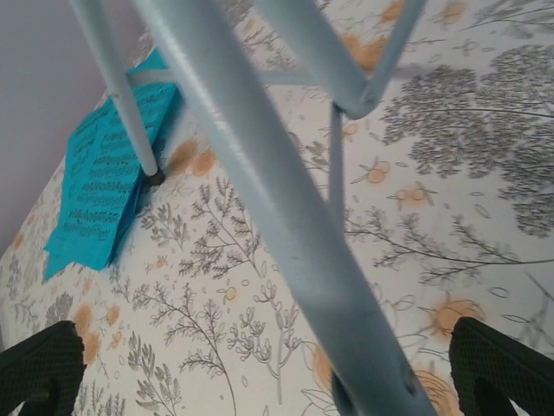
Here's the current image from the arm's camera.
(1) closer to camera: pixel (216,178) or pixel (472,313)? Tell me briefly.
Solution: Of the two, pixel (216,178) and pixel (472,313), the one nearest the camera is pixel (472,313).
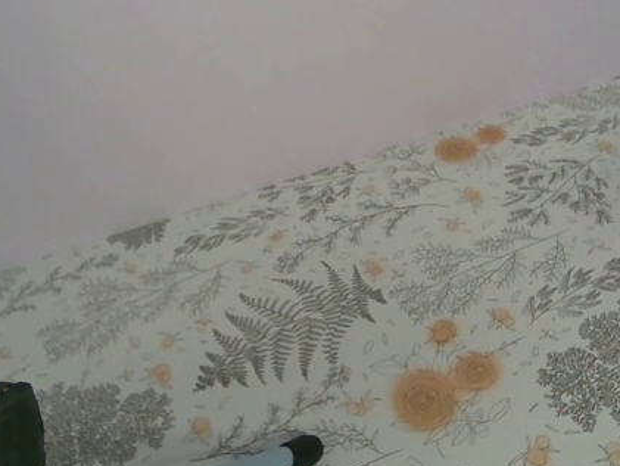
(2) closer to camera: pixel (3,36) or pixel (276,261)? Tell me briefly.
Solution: Of the two, pixel (3,36) and pixel (276,261), the one nearest the camera is pixel (3,36).
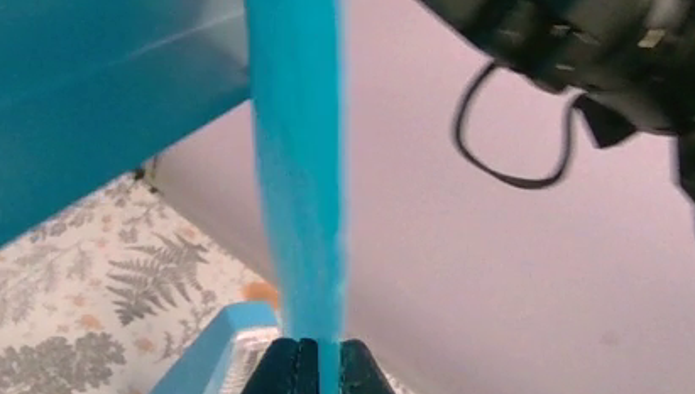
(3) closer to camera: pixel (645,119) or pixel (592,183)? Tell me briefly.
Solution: Of the two, pixel (645,119) and pixel (592,183), the one nearest the camera is pixel (645,119).
